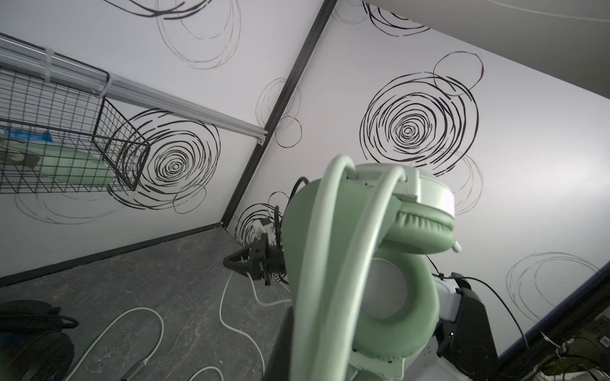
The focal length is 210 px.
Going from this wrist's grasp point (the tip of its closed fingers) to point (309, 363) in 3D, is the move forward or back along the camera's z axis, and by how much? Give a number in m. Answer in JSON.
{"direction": "back", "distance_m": 0.035}

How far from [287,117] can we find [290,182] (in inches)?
9.47

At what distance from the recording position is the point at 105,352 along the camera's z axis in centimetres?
40.9

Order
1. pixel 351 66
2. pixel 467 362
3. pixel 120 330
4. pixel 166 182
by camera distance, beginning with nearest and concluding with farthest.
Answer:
pixel 467 362
pixel 120 330
pixel 166 182
pixel 351 66

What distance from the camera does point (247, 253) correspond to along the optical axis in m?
0.472

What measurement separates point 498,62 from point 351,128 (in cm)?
41.6

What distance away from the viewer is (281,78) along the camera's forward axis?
0.773 metres

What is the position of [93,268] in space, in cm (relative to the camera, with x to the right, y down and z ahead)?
(-51.1, 17.0, 51.9)

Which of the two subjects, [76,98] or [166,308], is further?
[166,308]

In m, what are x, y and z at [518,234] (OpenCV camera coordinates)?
(0.583, 0.102, 0.575)

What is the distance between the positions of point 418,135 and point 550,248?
16.88 inches

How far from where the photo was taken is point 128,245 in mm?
630

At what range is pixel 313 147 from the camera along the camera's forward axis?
0.803 metres

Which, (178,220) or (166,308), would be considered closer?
(166,308)

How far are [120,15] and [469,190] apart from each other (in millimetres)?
881

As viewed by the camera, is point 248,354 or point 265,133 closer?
point 248,354

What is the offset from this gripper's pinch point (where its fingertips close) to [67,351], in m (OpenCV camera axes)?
(-0.372, 0.183, 0.242)

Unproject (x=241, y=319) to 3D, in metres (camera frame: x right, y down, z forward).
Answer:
(-0.178, 0.339, 0.615)

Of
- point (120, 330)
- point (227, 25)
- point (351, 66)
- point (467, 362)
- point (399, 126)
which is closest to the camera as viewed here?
point (467, 362)

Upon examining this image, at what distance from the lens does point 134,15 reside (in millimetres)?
381

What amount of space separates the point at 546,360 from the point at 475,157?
523 millimetres

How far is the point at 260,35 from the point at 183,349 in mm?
775

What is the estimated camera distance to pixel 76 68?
0.337 m

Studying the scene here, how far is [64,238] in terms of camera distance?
0.495 metres

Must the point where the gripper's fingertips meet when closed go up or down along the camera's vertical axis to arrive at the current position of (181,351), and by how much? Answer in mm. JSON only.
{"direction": "down", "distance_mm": 280}

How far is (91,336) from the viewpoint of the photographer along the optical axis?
0.418 m

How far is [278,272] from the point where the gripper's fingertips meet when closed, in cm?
38.4
